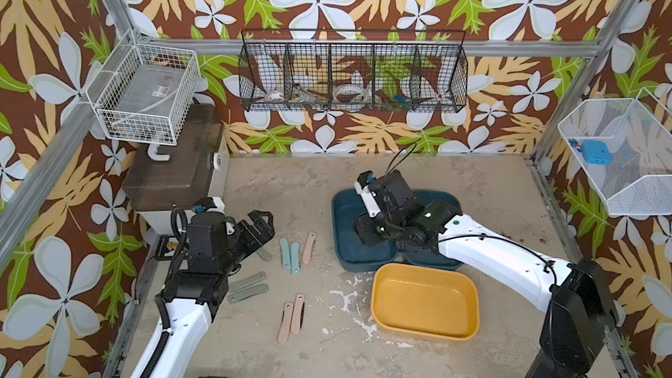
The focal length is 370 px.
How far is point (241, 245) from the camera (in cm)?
70.9
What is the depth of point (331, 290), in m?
0.932
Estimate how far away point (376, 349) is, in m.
0.846
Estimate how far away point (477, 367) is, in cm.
82.3
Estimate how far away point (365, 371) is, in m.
0.817
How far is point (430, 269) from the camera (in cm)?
89.6
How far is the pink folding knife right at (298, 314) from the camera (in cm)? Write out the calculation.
Edge pixels: (295, 335), (301, 292)
Physical size ≈ 10.0 cm
Apparent size = √((301 - 295)² + (335 - 292)²) = 43 px
Depth = focal length × physical size / apparent size = 370 × 10.0 / 43 = 86.0 cm
